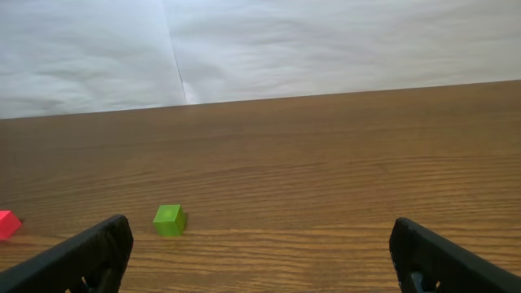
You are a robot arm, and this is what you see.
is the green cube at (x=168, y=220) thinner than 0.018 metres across no
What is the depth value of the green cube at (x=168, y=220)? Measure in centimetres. 30.5 centimetres
